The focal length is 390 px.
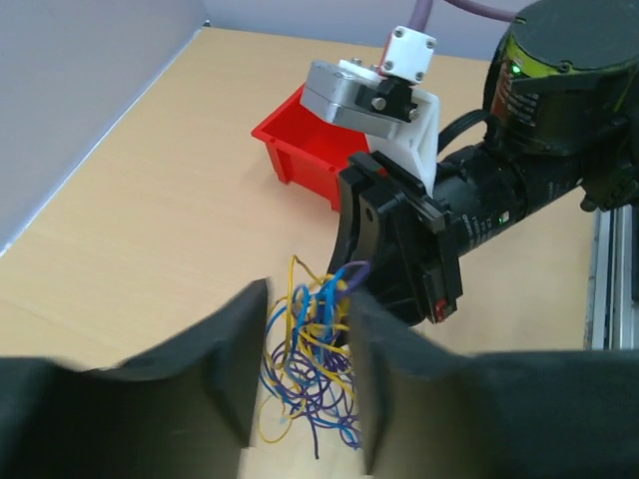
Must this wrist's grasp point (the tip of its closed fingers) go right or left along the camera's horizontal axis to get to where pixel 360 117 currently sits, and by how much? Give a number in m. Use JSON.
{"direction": "right", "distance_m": 0.024}

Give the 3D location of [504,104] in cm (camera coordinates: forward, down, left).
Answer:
(19.7, -7.2, -9.3)

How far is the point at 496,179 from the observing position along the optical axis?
0.222 meters

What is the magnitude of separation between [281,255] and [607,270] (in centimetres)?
36.2

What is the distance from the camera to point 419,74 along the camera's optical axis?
17.4 centimetres

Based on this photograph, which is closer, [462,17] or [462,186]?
[462,186]

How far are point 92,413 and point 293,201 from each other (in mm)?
477

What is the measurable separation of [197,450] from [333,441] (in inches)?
12.90

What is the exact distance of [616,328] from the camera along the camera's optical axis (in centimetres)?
38.3

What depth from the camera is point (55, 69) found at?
0.526 metres

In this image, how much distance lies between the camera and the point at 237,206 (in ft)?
1.700

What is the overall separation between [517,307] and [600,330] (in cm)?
7.9

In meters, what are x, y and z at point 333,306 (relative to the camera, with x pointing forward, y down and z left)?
(0.239, 0.038, -0.007)

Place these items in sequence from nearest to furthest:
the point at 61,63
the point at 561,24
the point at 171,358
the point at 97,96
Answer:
the point at 171,358
the point at 561,24
the point at 61,63
the point at 97,96

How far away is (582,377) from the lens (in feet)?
0.110

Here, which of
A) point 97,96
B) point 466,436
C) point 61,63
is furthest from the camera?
point 97,96

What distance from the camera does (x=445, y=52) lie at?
2.125ft

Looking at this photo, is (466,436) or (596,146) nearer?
(466,436)

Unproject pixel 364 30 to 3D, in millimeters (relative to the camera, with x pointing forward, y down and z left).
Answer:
(675, -374, -74)

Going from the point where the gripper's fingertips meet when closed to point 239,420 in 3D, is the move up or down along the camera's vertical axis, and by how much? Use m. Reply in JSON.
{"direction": "down", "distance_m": 0.027}

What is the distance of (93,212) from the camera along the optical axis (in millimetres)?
539

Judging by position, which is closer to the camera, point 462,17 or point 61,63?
point 61,63

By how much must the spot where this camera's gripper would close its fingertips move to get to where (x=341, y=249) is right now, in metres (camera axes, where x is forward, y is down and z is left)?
(0.096, -0.013, -0.018)

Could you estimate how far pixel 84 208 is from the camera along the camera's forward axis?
1.791 ft

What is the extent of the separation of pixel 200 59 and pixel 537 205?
0.667 m

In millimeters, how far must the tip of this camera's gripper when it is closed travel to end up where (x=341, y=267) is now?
93

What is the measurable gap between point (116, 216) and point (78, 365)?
204mm
